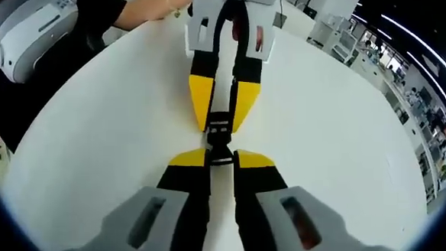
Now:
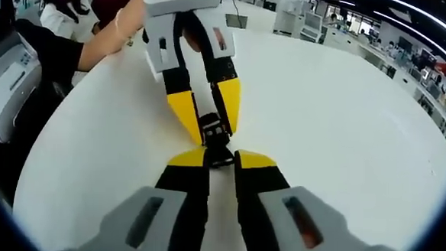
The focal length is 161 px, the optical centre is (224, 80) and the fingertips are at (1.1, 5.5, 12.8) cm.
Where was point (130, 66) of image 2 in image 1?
[167, 37]
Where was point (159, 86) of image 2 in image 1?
[186, 63]
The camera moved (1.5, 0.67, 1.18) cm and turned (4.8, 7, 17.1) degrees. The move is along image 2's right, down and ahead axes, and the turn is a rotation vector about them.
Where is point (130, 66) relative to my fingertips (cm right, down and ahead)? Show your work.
In image 1: (167, 37)
Lens distortion: too large to triangulate
Depth ≈ 24.2 cm
Right of the camera ≈ -16.1 cm
Down from the camera ≈ -2.3 cm
Offset = (right, down, depth) - fingertips = (-16.1, -2.3, 24.2) - (1.1, 5.5, 12.8) = (-17.2, -7.8, 11.4) cm
Would the fingertips close on that exact spot? no
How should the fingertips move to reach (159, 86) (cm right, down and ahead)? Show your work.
In image 1: (186, 63)
Lens distortion: too large to triangulate
Depth ≈ 20.7 cm
Right of the camera ≈ -9.0 cm
Down from the camera ≈ 0.8 cm
Offset = (right, down, depth) - fingertips = (-9.0, 0.8, 20.7) - (1.1, 5.5, 12.8) = (-10.1, -4.7, 7.9) cm
Would the fingertips close on that exact spot? no
